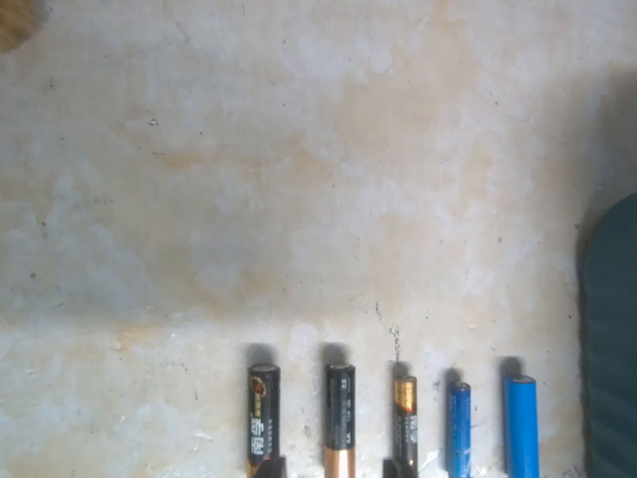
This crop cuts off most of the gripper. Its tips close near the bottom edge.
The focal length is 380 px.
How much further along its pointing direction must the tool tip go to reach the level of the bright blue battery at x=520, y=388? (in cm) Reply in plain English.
The approach-axis offset between the TCP and the bright blue battery at x=520, y=388 is 7.1 centimeters.

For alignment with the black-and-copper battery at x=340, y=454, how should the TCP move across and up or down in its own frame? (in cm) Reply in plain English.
In gripper coordinates, pointing the fingers straight at the black-and-copper battery at x=340, y=454 calls for a shift of 0.2 centimeters to the left and 5.4 centimeters down.

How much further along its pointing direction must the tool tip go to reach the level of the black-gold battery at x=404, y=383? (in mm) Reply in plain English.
Counting only the direction the gripper points, the black-gold battery at x=404, y=383 is ahead of the jaw tips by 68 millimeters.

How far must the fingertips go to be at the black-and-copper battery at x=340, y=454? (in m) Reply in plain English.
The black-and-copper battery at x=340, y=454 is located 0.071 meters from the end effector's fingertips.

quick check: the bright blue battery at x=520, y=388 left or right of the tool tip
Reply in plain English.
From the hand's current position, the bright blue battery at x=520, y=388 is to the right.

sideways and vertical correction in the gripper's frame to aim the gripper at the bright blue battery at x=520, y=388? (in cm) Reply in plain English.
The in-plane displacement from the gripper axis to the bright blue battery at x=520, y=388 amounts to 8.2 centimeters to the right and 4.2 centimeters down.

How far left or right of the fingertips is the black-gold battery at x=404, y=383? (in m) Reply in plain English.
Seen from the wrist camera, the black-gold battery at x=404, y=383 is offset from the fingertips by 0.027 meters to the right.

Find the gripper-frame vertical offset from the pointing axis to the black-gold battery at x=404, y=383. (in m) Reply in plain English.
The up/down offset of the black-gold battery at x=404, y=383 from the tool axis, in the gripper's frame, is 0.036 meters down.

